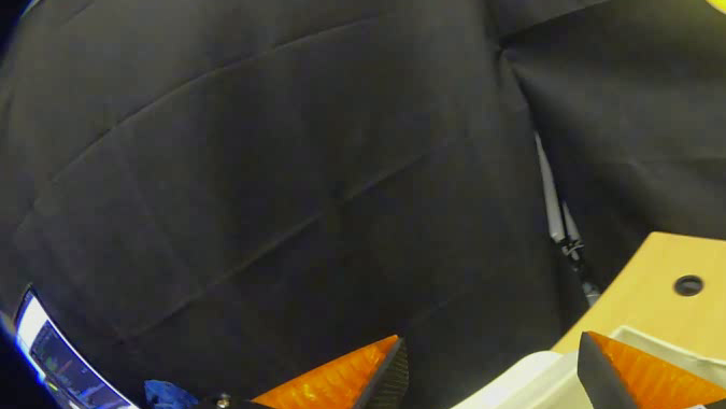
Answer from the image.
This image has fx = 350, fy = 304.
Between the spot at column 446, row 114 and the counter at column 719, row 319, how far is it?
around 28.0 inches
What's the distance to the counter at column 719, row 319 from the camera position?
around 11.4 inches
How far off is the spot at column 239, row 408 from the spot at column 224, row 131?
around 26.2 inches
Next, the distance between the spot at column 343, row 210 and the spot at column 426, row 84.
around 14.1 inches
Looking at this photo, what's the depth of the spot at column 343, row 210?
around 29.3 inches
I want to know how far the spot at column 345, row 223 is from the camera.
around 29.6 inches
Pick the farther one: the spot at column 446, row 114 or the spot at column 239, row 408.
the spot at column 446, row 114
